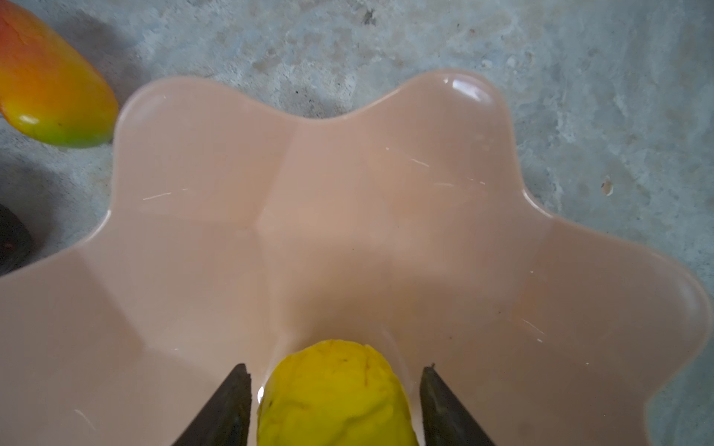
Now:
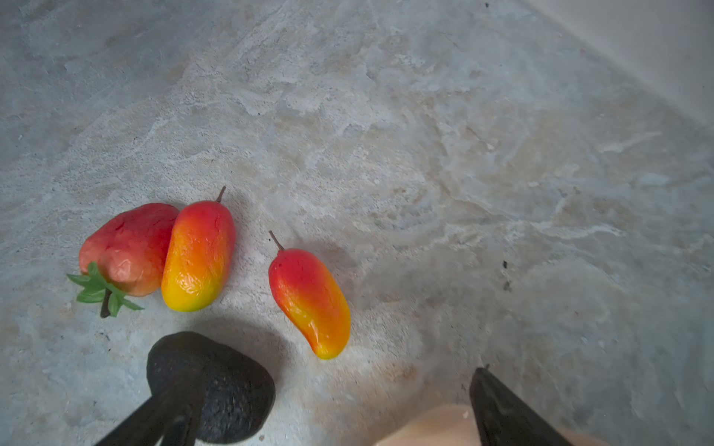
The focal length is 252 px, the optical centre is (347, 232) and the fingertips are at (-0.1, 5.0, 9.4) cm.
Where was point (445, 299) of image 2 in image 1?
[281, 57]
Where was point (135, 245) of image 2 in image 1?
out of view
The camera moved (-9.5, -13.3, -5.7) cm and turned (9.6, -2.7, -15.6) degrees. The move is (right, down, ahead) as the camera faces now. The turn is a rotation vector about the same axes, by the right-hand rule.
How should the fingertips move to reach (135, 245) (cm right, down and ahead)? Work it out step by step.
In image 1: out of view, so can't triangulate
Depth ≈ 18.3 cm
Right of the camera ≈ -15.5 cm
Down from the camera ≈ 0.8 cm
Offset = (right, down, depth) - fingertips = (-15.5, 0.8, 18.3) - (-0.1, 5.0, 9.4) = (-15.4, -4.2, 8.9) cm
Between the fingers? no
